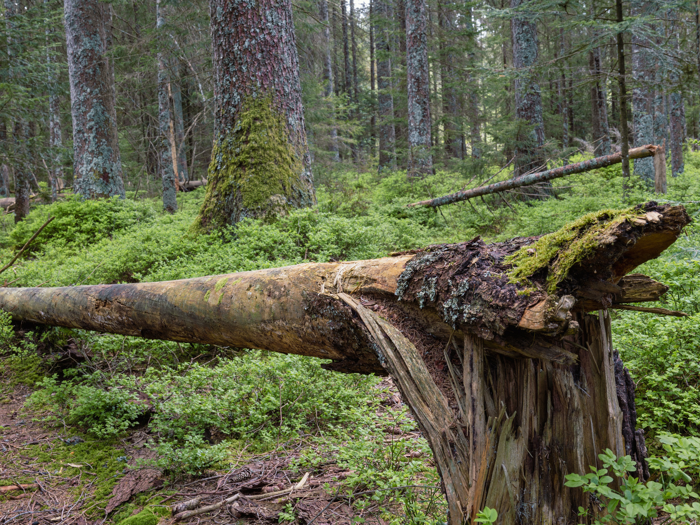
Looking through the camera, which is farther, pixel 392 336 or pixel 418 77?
pixel 418 77

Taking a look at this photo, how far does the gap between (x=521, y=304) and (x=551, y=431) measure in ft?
1.90

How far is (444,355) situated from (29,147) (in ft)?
48.7

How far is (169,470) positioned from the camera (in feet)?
9.66

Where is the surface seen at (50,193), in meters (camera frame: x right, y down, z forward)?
(-11.02, -2.55, 15.71)

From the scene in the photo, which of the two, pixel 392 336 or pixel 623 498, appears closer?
pixel 623 498

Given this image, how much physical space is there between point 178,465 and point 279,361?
1.12 meters

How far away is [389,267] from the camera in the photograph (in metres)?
2.24

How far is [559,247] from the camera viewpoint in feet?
5.33

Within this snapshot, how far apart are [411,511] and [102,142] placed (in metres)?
11.6

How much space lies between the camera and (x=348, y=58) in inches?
1150

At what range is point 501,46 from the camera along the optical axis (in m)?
28.0

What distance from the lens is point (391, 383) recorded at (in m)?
4.14

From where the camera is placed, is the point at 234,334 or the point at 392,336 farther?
the point at 234,334

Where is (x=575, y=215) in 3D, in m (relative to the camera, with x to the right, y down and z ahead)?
(3.78, -0.79, 7.25)

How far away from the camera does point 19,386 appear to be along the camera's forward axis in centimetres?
458

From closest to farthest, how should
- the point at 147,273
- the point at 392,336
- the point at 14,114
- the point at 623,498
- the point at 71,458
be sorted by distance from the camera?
1. the point at 623,498
2. the point at 392,336
3. the point at 71,458
4. the point at 147,273
5. the point at 14,114

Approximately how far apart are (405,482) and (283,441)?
1.12 meters

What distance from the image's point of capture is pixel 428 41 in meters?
17.5

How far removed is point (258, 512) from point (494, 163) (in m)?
10.6

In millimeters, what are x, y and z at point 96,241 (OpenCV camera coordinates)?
(-5267, -440, 8900)

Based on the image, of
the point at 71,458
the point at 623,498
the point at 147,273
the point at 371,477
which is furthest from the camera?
the point at 147,273

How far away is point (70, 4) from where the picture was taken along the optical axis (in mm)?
10555
